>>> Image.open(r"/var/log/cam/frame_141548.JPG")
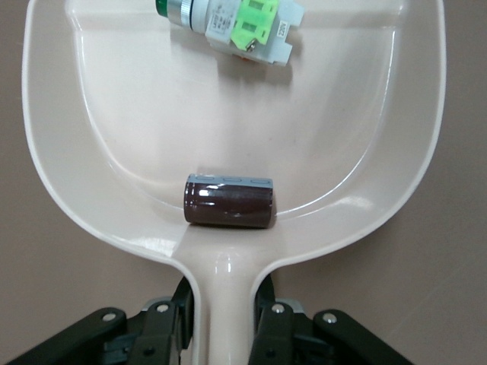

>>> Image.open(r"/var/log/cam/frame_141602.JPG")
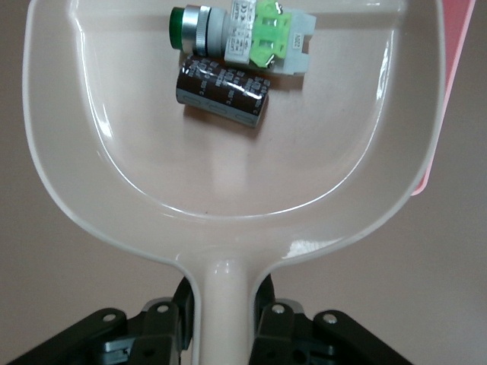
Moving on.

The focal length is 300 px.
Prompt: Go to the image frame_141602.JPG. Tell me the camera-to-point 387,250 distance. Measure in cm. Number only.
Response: 42.8

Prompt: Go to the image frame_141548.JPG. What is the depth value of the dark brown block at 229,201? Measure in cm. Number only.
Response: 17.8

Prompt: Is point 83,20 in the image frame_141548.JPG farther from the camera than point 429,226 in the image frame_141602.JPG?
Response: no

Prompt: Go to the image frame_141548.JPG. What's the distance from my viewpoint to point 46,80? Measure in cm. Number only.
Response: 17.5

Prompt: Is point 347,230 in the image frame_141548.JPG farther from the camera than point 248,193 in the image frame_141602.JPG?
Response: no

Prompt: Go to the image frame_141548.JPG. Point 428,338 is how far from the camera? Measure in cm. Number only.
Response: 21.3

